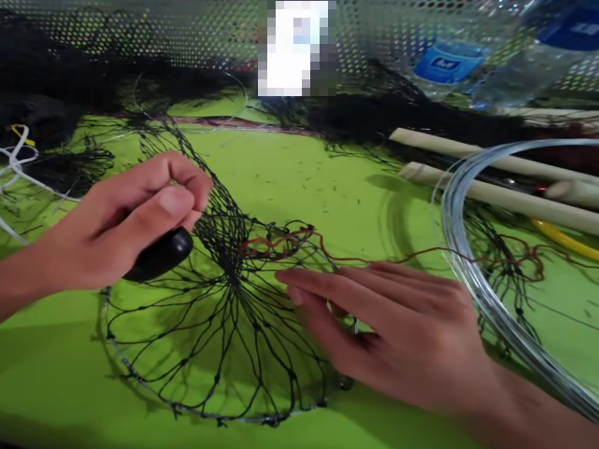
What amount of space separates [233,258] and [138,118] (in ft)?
1.077

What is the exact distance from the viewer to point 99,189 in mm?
123

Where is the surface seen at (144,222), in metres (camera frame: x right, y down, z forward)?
(-0.065, 0.001, 0.119)

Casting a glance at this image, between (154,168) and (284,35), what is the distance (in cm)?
42.4

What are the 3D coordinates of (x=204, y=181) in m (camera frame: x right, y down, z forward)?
(-0.046, -0.028, 0.145)

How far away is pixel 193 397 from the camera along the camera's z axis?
0.210 meters

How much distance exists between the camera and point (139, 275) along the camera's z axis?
0.466ft

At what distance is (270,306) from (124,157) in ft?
0.955

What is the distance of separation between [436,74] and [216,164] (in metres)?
0.340

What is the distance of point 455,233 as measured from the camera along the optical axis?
0.344m

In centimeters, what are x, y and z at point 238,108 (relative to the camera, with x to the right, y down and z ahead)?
(-8.6, -23.9, 44.4)

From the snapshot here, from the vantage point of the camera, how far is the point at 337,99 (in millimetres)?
474

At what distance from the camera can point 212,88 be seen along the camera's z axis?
17.95 inches

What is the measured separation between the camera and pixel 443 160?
45.4 centimetres

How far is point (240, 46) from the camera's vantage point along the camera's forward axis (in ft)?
2.000

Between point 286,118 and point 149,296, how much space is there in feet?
1.233

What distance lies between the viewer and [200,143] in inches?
14.93
